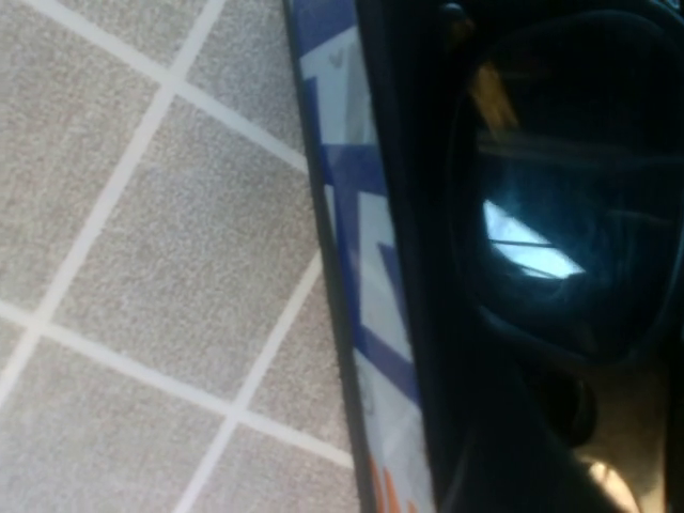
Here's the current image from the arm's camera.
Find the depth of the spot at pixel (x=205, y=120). Approximately 11.3 centimeters.
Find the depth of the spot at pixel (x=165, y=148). Approximately 11.2 centimeters.
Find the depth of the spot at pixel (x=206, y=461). Approximately 12.6 centimeters.
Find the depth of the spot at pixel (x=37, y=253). Approximately 11.0 centimeters.
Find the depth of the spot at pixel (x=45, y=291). Approximately 11.1 centimeters.
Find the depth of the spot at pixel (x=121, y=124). Approximately 10.9 centimeters.
